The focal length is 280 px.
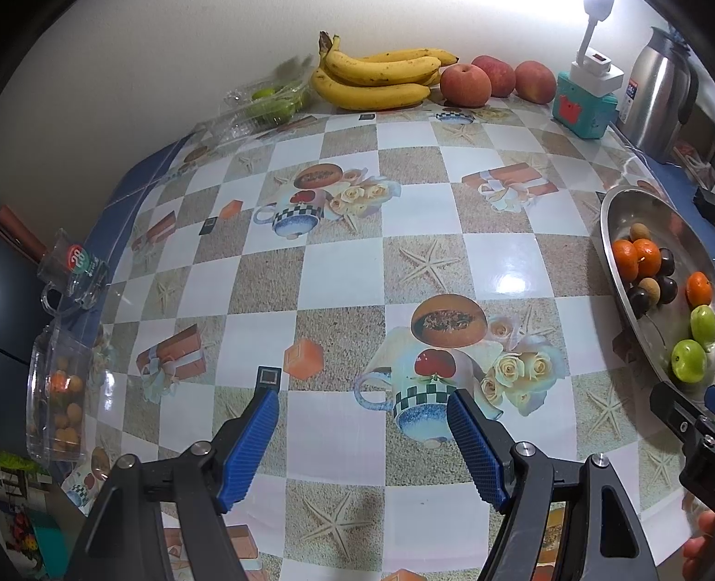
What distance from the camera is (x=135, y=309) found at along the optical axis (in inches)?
10.09

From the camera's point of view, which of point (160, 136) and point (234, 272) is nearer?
point (234, 272)

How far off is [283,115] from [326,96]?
0.238 feet

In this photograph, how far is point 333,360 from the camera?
18.8cm

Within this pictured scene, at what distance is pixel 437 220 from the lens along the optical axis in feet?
0.754

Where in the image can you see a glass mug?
[74,271]

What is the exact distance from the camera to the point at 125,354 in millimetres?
229

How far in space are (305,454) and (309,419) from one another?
2.4cm

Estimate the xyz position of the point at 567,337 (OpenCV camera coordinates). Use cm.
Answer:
(15.3, 3.1, 16.3)

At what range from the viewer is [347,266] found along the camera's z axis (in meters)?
0.224

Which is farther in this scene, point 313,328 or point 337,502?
point 313,328

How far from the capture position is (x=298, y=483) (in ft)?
0.496

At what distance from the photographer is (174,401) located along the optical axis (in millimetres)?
194

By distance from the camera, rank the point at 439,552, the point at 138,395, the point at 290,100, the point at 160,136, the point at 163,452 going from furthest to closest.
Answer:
the point at 160,136, the point at 290,100, the point at 138,395, the point at 163,452, the point at 439,552

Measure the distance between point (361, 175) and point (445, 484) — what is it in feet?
0.902

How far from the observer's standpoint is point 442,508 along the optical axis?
5.07 inches

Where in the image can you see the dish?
(631,313)

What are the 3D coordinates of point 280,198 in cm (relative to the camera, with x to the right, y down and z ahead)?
(-8.1, -9.8, 28.0)

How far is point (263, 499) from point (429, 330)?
168mm
